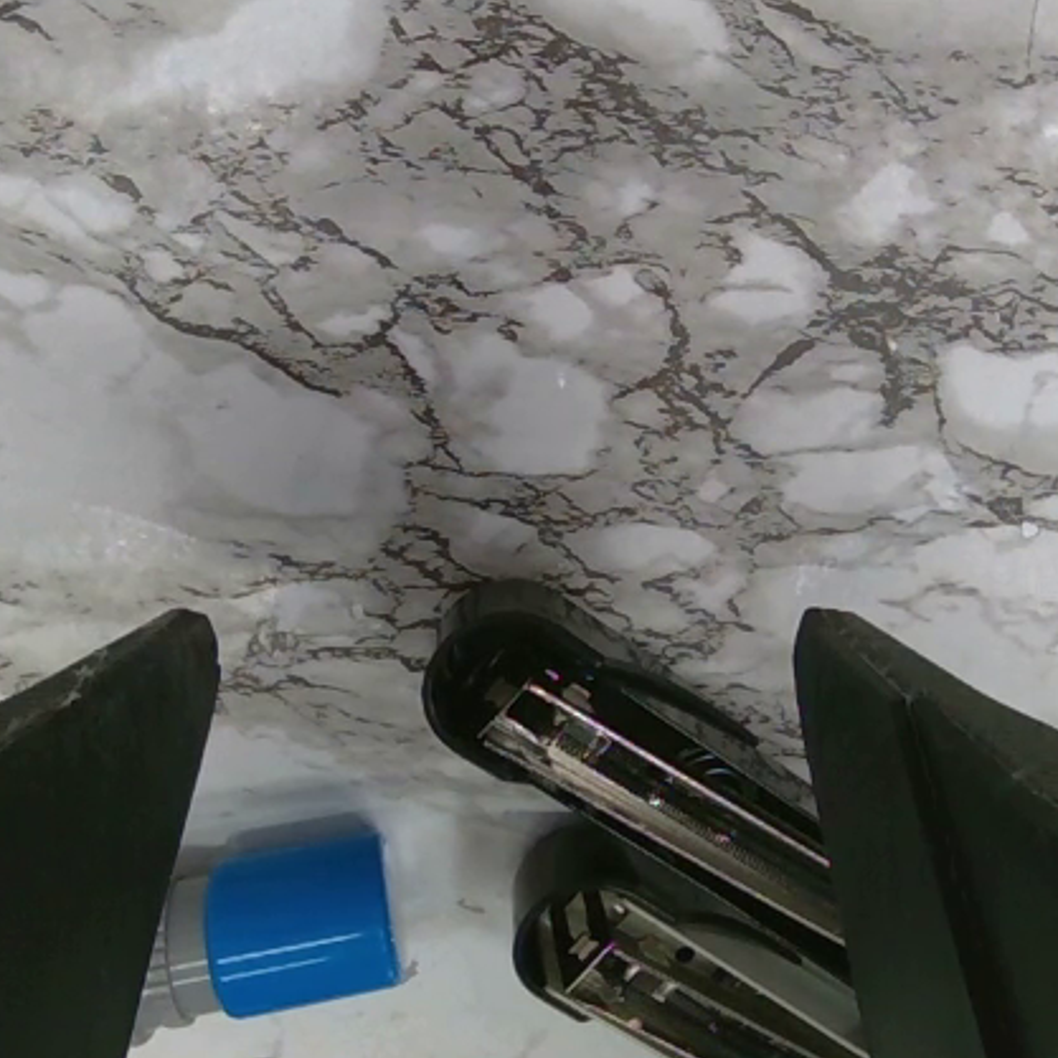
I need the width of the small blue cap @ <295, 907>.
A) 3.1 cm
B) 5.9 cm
A) 3.1 cm
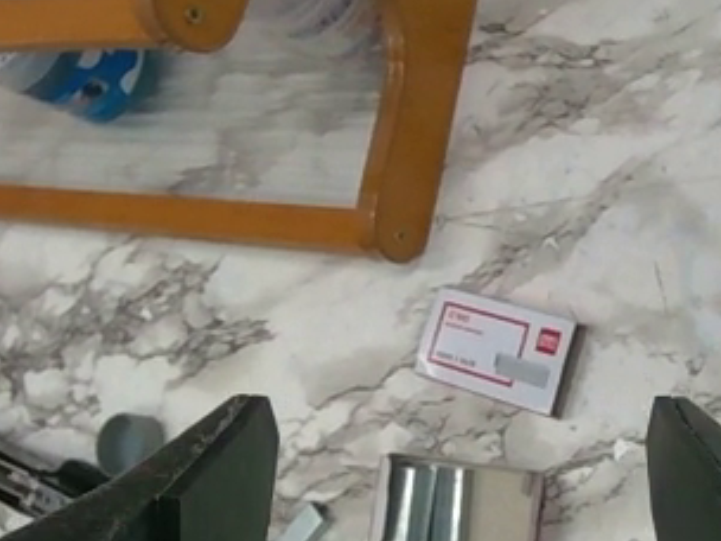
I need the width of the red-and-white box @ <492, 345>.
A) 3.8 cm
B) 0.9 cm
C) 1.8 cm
A) 3.8 cm
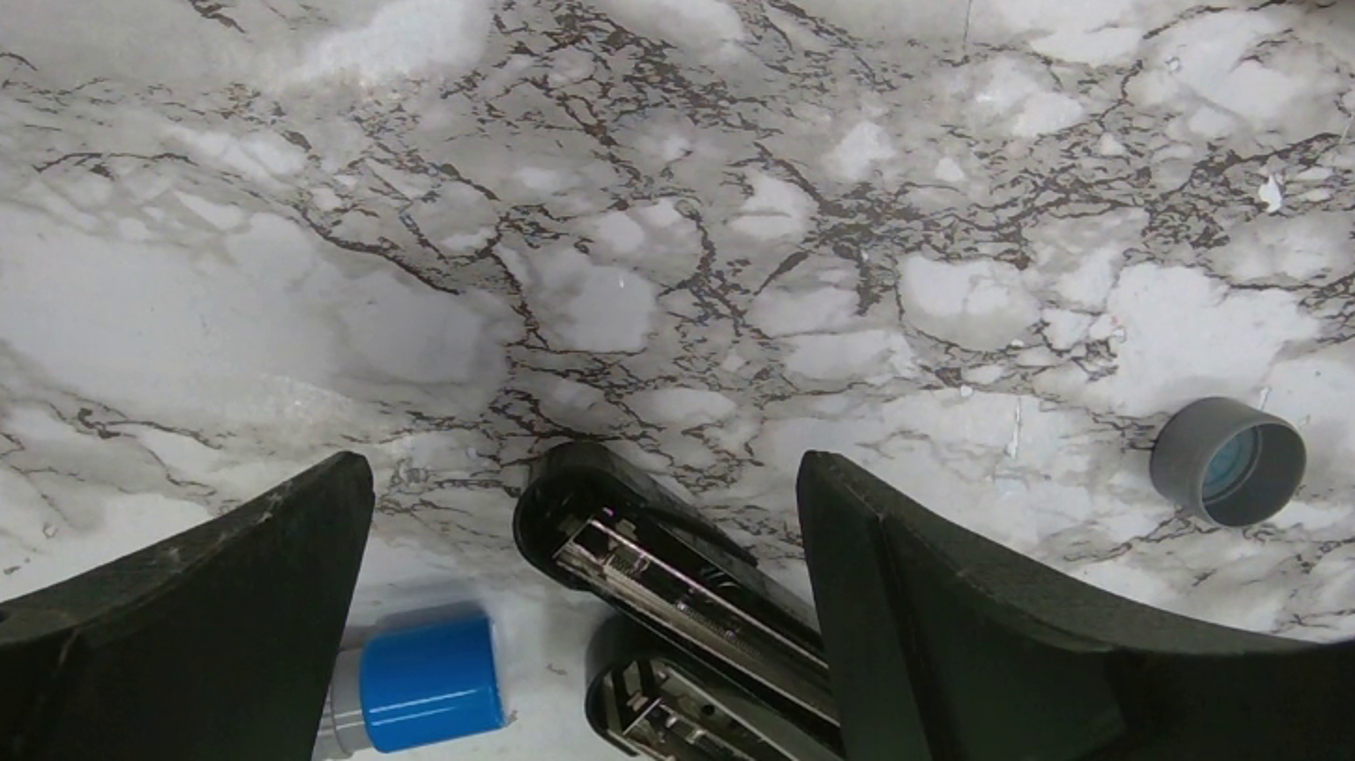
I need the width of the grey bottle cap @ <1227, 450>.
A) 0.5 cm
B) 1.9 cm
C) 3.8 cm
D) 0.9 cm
C) 3.8 cm
